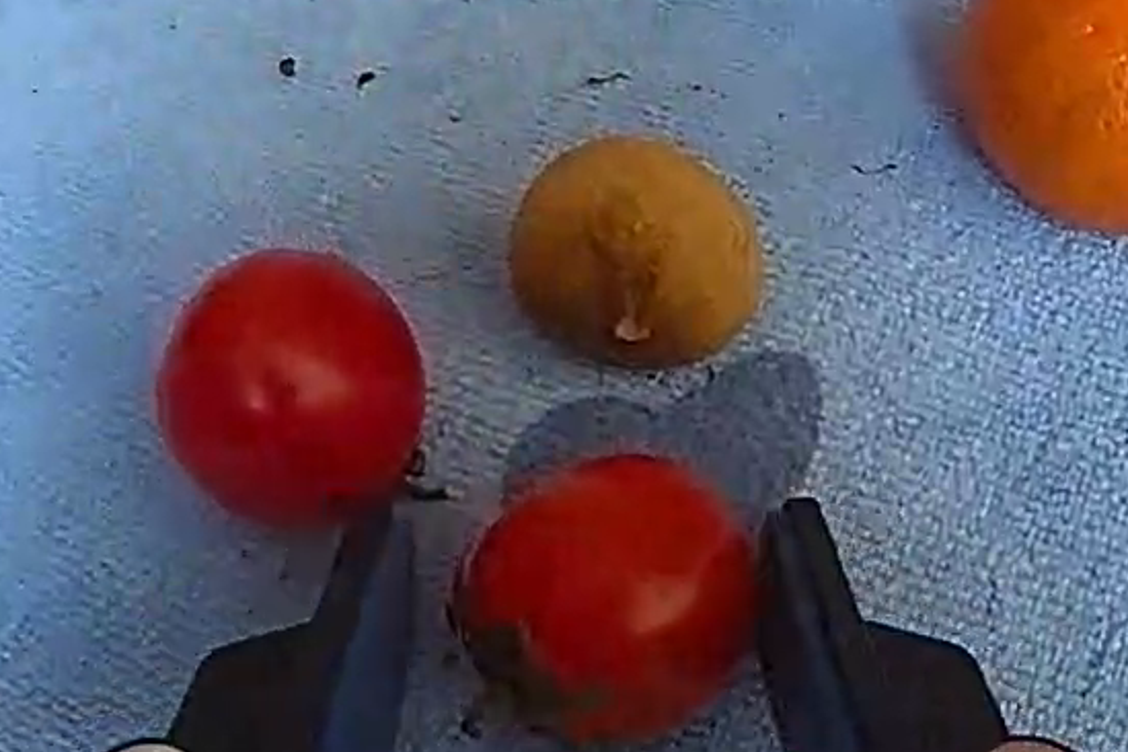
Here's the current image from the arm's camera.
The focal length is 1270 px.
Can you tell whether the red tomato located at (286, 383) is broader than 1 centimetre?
yes
